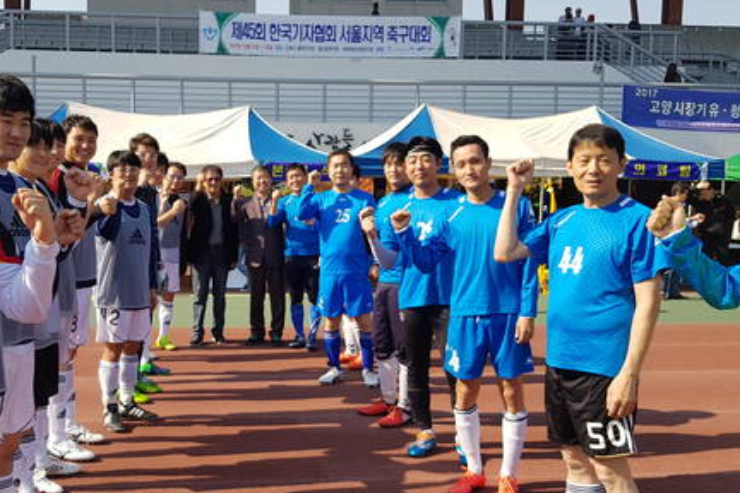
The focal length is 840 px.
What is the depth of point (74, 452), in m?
4.681
